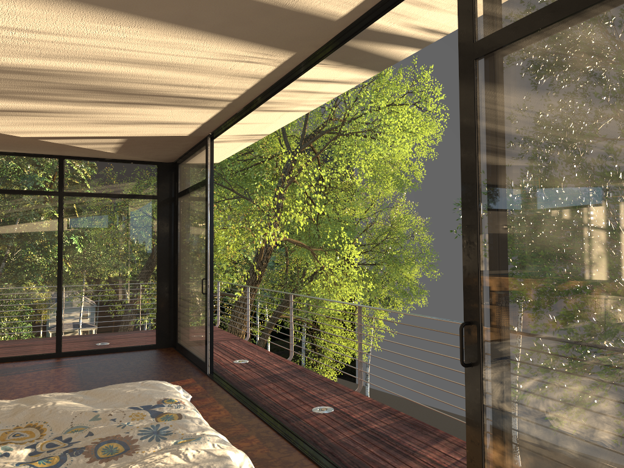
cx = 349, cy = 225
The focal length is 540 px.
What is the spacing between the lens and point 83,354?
6699 mm

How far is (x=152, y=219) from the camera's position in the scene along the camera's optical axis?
282 inches

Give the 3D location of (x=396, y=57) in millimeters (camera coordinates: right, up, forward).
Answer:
(327, 1175, 3758)

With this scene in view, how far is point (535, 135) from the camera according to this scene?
1770 millimetres

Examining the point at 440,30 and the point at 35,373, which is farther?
the point at 35,373

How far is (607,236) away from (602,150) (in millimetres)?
246

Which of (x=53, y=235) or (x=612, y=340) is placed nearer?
(x=612, y=340)

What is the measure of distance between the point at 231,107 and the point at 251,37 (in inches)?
66.4

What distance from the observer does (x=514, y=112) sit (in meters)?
1.85

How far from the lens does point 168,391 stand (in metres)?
2.67

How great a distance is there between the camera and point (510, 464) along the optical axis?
72.7 inches

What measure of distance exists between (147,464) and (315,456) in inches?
70.8

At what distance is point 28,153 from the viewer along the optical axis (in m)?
6.52

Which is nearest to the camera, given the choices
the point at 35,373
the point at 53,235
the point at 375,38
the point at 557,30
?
the point at 557,30

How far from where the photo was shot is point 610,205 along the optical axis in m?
1.52

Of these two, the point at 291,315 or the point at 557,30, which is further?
the point at 291,315

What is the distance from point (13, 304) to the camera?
20.9 ft

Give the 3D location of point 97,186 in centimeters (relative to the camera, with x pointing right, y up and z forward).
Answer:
(-321, 51, 687)

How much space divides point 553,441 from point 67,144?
4918 millimetres

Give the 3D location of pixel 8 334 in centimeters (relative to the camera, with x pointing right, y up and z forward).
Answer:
(-402, -128, 634)

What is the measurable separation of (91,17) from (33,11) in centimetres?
22

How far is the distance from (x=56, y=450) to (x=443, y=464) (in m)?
2.13

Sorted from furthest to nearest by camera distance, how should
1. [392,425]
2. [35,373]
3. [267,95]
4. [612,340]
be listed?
[35,373] → [267,95] → [392,425] → [612,340]
